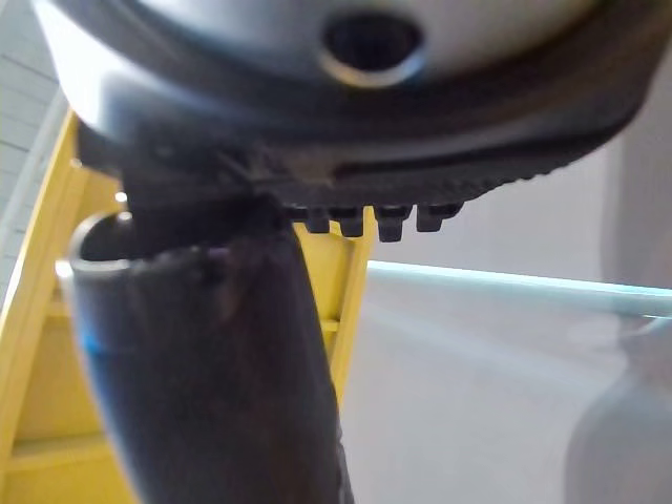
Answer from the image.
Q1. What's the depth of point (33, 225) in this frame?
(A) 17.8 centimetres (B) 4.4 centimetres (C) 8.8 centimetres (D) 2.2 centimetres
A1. A

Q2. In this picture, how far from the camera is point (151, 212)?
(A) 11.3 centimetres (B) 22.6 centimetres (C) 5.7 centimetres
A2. C

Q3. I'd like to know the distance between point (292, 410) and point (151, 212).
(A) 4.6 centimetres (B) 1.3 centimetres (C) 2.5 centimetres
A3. A

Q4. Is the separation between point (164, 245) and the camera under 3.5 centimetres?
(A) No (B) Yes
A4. A

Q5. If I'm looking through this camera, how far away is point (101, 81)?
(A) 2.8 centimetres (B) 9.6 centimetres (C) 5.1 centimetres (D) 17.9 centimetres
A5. C

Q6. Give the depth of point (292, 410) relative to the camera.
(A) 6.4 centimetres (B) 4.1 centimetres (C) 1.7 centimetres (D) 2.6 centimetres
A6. A

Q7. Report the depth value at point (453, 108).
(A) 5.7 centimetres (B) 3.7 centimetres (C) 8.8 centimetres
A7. A

